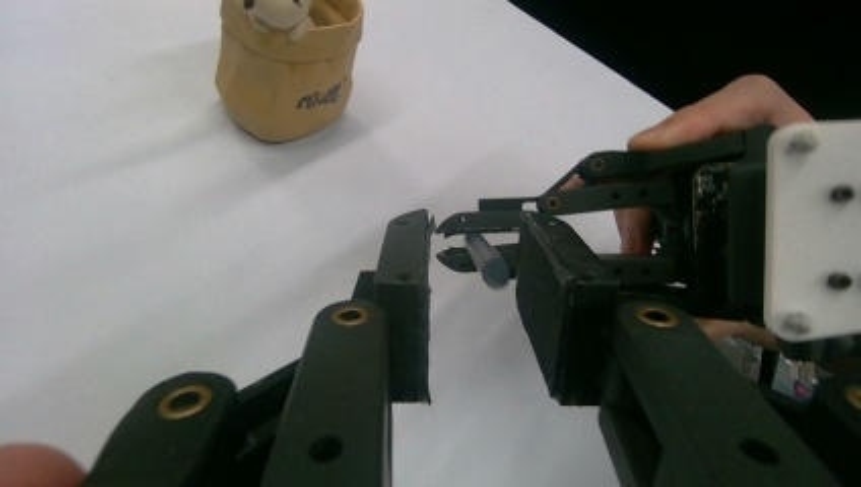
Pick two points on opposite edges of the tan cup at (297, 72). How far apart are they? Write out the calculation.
Real size: about 8.0 cm
Opposite edges: (216, 72), (352, 72)
Size in pixels = 352 - 216 = 136 px
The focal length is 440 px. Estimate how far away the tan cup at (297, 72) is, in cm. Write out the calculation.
Distance = focal length * real size / size in pixels = 440 * 8.0 / 136 = 25.9 cm
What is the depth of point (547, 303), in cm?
8.6
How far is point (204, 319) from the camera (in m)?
0.207
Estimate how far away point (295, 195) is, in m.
0.264
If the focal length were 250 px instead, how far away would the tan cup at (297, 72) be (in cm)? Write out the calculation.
Distance = focal length * real size / size in pixels = 250 * 8.0 / 136 = 14.7 cm
